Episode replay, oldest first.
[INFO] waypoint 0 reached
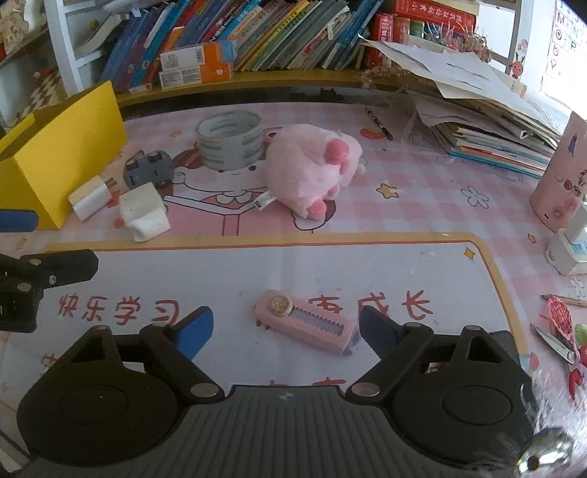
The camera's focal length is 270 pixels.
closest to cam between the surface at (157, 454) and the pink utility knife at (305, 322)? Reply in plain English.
The nearer to the camera, of the surface at (157, 454) and the pink utility knife at (305, 322), is the surface at (157, 454).

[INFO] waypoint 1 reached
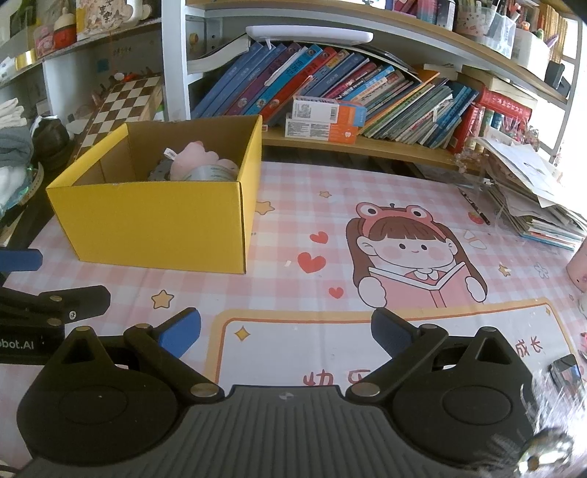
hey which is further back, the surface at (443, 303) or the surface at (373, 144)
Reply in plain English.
Measured from the camera, the farther of the surface at (443, 303) and the surface at (373, 144) is the surface at (373, 144).

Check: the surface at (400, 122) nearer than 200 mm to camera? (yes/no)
No.

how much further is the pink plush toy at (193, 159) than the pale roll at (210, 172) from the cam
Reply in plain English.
Compared with the pale roll at (210, 172), the pink plush toy at (193, 159) is farther from the lens by 56 mm.

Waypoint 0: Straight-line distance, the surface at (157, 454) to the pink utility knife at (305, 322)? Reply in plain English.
The pink utility knife at (305, 322) lies at a distance from the surface at (157, 454) of about 146 mm.

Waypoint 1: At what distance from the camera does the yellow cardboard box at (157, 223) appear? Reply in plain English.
Looking through the camera, the yellow cardboard box at (157, 223) is about 256 mm away.

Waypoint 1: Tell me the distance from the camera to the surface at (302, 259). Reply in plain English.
Seen from the camera, the surface at (302, 259) lies at a depth of 330 mm.

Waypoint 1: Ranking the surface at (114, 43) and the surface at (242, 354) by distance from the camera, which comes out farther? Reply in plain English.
Comparing the surface at (242, 354) and the surface at (114, 43), the more distant object is the surface at (114, 43).

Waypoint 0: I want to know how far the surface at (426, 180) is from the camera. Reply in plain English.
In camera coordinates, the surface at (426, 180) has a depth of 297 mm.

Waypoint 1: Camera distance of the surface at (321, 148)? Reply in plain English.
The distance between the lens and the surface at (321, 148) is 519 mm.

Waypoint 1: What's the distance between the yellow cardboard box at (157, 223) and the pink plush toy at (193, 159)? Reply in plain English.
The segment joining the yellow cardboard box at (157, 223) and the pink plush toy at (193, 159) has a length of 145 mm.

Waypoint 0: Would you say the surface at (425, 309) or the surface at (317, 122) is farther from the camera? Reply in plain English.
Comparing the surface at (425, 309) with the surface at (317, 122), the object at greater depth is the surface at (317, 122).

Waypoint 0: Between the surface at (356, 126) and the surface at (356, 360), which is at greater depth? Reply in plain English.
Between the surface at (356, 126) and the surface at (356, 360), the more distant from the lens is the surface at (356, 126).

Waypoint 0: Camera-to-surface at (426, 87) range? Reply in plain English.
Looking through the camera, the surface at (426, 87) is about 340 mm away.

